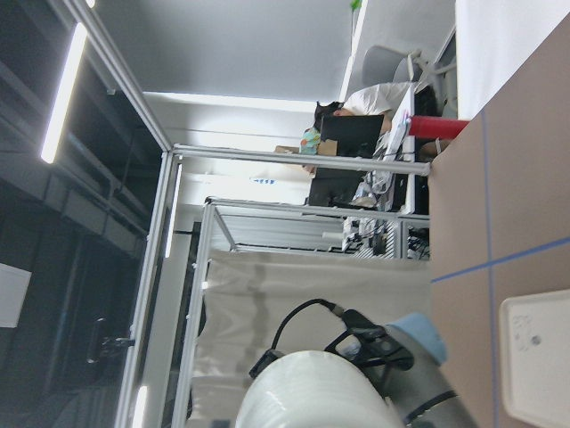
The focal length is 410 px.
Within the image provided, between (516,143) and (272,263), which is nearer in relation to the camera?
(516,143)

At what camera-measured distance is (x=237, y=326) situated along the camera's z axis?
6.188ft

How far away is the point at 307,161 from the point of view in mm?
1430

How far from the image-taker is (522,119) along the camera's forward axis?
869 mm

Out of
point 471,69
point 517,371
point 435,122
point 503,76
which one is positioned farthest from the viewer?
point 471,69

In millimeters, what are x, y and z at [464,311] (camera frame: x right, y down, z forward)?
(467, 259, 1079)

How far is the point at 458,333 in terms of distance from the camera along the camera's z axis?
1.105 m

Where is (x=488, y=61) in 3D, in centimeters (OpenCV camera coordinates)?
(62.6, -46.6, 127.2)

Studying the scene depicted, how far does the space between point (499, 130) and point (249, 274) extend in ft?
4.205

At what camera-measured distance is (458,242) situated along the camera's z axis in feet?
3.784

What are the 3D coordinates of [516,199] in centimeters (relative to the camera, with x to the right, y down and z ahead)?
(48.8, -2.8, 87.3)

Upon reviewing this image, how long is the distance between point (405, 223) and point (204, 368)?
1.168m

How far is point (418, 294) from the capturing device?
191.2 centimetres

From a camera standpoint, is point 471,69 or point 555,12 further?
point 471,69

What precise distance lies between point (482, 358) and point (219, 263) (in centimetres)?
126.5

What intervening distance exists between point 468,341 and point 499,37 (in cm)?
88.0

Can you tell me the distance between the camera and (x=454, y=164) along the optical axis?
122.8 centimetres

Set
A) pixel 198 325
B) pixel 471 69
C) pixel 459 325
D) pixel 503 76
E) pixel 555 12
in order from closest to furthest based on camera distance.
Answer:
pixel 555 12
pixel 459 325
pixel 503 76
pixel 471 69
pixel 198 325

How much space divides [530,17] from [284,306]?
1.418 m

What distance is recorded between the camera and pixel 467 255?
1.093m

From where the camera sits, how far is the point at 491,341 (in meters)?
0.929

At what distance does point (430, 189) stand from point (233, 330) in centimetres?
106.6
